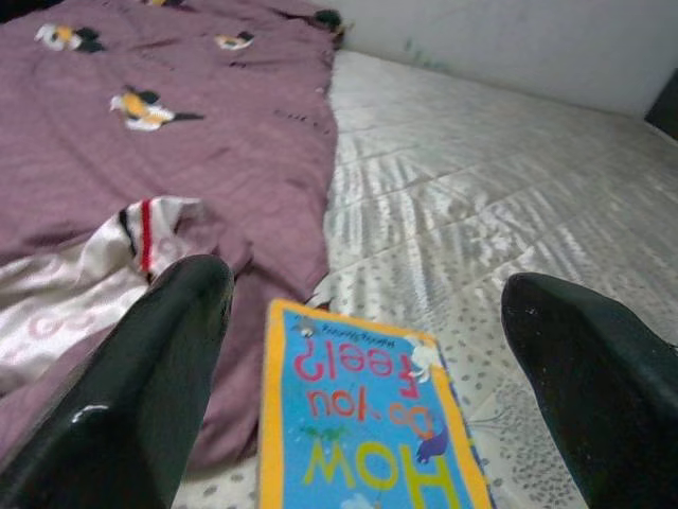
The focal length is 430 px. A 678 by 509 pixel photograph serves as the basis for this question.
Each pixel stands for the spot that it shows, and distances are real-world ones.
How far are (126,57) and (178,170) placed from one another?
418 millimetres

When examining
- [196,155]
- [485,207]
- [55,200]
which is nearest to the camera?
[55,200]

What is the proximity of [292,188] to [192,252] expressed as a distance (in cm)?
20.0

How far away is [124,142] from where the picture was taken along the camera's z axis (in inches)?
21.24

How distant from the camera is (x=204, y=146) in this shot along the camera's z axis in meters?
0.587

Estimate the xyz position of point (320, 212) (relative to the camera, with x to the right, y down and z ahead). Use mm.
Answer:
(-26, -50, 517)

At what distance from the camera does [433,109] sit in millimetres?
1043

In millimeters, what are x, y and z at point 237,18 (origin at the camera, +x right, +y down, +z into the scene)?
(-272, -617, 1120)

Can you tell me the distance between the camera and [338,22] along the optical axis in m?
1.209

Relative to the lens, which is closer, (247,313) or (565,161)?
(247,313)

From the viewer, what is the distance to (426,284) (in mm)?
485

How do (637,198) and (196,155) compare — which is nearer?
(196,155)

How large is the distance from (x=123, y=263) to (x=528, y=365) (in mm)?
313

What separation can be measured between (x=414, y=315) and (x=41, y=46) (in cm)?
79.7

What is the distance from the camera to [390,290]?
1.527 feet

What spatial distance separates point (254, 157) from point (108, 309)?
12.85 inches

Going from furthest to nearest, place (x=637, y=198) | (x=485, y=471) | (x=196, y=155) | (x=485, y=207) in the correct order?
(x=637, y=198), (x=485, y=207), (x=196, y=155), (x=485, y=471)

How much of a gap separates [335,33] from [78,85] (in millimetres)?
775

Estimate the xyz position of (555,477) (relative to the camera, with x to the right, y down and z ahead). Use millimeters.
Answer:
(165, 172, 332)

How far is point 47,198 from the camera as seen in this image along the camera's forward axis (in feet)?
1.413

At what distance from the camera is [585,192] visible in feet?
2.735

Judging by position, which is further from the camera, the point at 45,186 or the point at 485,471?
the point at 45,186

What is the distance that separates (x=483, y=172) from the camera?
0.795 m
